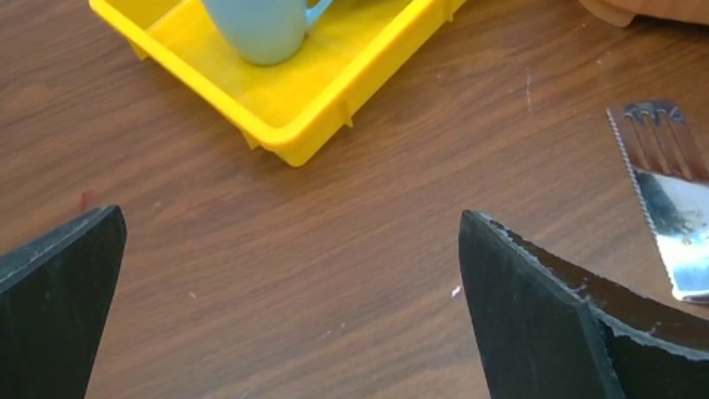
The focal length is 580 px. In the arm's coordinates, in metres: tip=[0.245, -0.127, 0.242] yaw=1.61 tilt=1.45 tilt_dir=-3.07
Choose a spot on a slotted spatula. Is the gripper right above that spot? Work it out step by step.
Slotted spatula: at (702, 249)
Going straight down, the gripper lands at: (383, 391)
Offset right in the image ≈ 0.196 m
Offset up in the image ≈ 0.071 m
Image right, in the arm's axes = (cos(yaw), sin(yaw)) = (cos(1.61), sin(1.61)) = (-0.039, 0.999)
Image up, in the arm's axes = (-sin(yaw), cos(yaw)) = (-0.999, -0.039)
Move = offset right · image right + offset up · image up = 0.196 · (-0.039, 0.999) + 0.071 · (-0.999, -0.039) = (-0.079, 0.193) m
New position = tip + move = (0.245, -0.127) + (-0.079, 0.193) = (0.166, 0.066) m
Length of the move = √((-0.079)² + 0.193²) = 0.209 m
Lined up (within 0.02 m)? 0.209 ≥ 0.02, so no
